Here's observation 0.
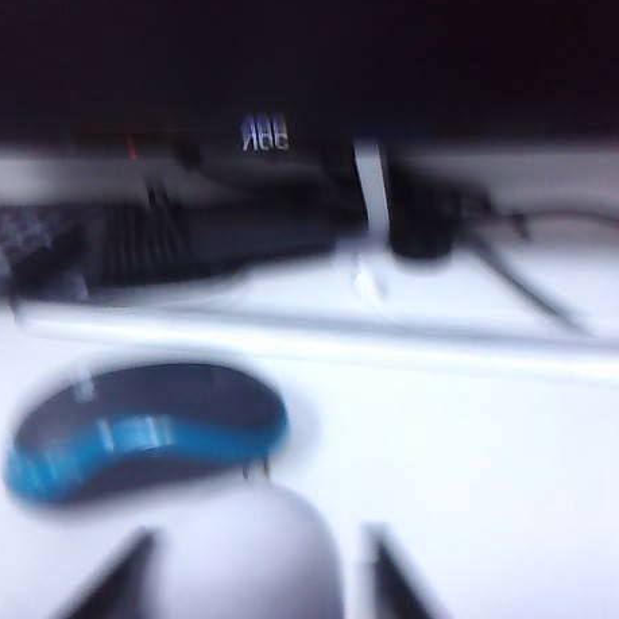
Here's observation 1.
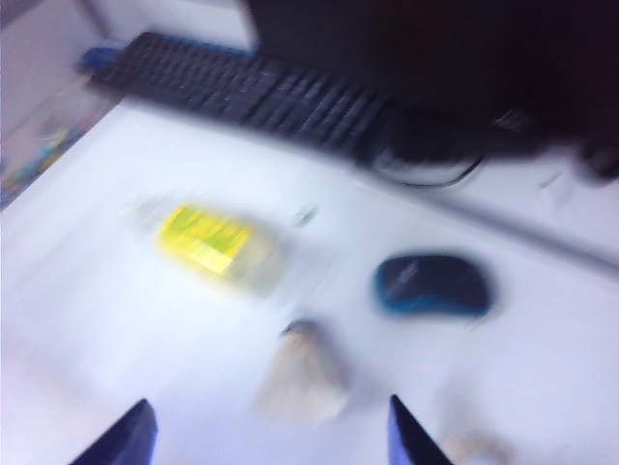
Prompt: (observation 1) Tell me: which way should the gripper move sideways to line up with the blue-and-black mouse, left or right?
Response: Right.

